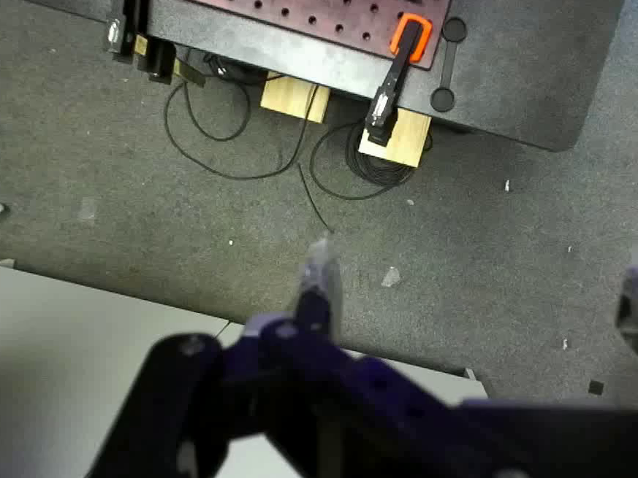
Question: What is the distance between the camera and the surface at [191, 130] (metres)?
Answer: 1.55

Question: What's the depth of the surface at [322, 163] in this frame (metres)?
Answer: 1.52

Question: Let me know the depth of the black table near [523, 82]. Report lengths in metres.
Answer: 0.56

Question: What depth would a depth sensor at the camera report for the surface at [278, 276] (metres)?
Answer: 1.57

